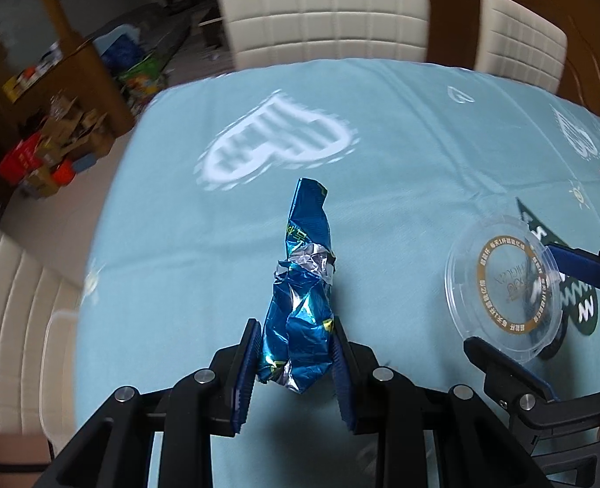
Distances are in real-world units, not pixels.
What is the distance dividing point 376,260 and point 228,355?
0.141 m

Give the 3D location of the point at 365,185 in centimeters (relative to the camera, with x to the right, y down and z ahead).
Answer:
(5.9, -5.2, 23.3)

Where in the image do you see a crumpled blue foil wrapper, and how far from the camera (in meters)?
(300,301), 0.106 meters

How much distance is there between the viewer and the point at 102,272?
212mm

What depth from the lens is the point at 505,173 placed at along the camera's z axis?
0.769ft

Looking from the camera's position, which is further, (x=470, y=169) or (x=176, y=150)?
(x=176, y=150)

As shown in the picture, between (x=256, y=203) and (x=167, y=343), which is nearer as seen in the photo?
(x=167, y=343)

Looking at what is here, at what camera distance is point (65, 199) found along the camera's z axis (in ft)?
4.747

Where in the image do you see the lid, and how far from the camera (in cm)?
[508, 292], 11.4 cm

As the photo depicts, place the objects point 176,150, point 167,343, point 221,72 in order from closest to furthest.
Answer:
point 167,343 → point 176,150 → point 221,72

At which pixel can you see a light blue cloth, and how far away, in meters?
[403,169], 0.240 meters

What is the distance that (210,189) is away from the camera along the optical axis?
9.63 inches

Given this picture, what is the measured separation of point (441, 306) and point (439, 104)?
28.1cm

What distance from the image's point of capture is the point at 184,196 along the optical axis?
0.245m

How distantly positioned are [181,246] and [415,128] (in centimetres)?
27.7

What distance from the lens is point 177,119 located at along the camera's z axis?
0.319 metres

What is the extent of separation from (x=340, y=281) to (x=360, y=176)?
0.339 ft

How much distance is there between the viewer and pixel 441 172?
23.6cm

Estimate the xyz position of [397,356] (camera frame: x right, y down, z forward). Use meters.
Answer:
(0.067, 0.075, 0.162)

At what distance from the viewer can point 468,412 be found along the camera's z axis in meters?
0.052
